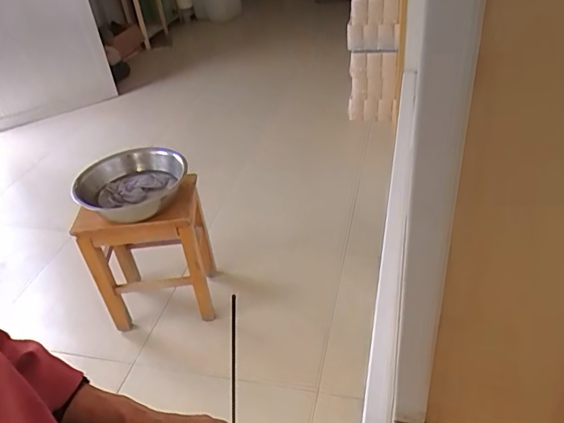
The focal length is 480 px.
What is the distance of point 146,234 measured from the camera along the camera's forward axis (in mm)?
1415

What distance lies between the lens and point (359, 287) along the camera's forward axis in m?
1.681

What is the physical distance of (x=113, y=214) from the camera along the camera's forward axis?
4.561 feet

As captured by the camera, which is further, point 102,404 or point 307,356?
point 307,356

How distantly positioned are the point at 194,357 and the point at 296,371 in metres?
0.455

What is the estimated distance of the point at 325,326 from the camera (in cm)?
160.1

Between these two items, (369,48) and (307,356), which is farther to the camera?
(369,48)

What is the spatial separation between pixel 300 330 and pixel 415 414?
3.770 ft

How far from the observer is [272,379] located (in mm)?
1489

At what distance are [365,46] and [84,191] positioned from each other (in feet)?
5.749

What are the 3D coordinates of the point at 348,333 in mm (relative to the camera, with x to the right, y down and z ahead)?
(218, 401, 1573)

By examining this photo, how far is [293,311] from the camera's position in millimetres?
1693

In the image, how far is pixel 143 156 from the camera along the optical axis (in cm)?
152.5

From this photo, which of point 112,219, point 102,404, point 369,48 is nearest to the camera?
point 102,404

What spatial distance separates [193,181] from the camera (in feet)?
5.143

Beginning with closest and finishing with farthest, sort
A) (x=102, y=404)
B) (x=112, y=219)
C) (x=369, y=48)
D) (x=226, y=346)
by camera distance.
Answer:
1. (x=102, y=404)
2. (x=112, y=219)
3. (x=226, y=346)
4. (x=369, y=48)

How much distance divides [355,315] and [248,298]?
38.5 cm

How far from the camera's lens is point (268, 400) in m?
1.442

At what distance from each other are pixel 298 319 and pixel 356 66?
1.551 m

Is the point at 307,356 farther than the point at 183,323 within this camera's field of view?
No

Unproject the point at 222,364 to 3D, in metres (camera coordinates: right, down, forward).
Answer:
(-0.214, 0.549, 1.717)

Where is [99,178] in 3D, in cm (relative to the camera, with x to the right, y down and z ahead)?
(-54.3, -9.7, 142.4)

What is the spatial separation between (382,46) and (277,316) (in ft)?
5.035
